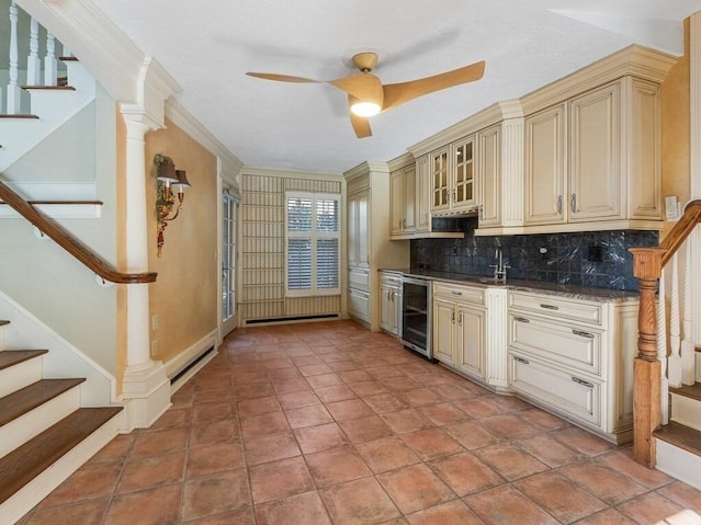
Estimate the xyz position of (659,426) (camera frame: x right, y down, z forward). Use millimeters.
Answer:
(1799, 957, 2028)

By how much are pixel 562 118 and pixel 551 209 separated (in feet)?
2.28

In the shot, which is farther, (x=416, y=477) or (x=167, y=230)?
(x=167, y=230)

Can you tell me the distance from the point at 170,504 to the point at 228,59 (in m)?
2.63

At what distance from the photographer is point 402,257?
5.43m

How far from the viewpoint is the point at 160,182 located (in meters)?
2.81

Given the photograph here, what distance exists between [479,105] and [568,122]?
75cm

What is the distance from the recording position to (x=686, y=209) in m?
2.16

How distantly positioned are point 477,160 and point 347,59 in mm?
1678

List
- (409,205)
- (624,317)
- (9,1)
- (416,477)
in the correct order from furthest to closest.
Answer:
(409,205) > (9,1) > (624,317) > (416,477)

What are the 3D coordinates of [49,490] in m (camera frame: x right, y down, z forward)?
(-1.50, 1.14, 1.75)

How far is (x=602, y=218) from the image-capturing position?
2.44 metres

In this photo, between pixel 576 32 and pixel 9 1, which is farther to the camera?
pixel 9 1

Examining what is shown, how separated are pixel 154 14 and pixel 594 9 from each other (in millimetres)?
2408

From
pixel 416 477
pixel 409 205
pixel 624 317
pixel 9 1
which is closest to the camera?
pixel 416 477

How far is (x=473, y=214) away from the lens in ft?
12.3

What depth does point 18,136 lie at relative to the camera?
2324 millimetres

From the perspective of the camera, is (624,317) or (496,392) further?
(496,392)

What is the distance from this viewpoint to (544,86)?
106 inches

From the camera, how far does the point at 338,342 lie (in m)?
4.61

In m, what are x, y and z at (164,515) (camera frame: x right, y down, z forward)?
(-0.86, 1.17, 1.61)

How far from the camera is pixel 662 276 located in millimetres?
2065

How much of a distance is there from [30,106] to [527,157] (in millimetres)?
3936
